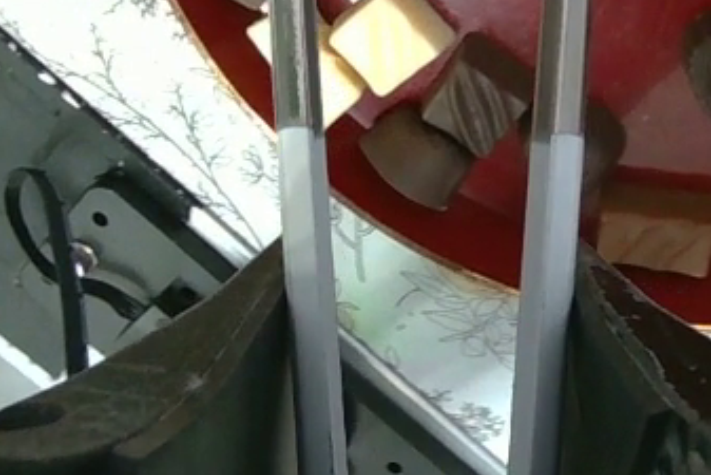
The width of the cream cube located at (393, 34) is 3 cm.
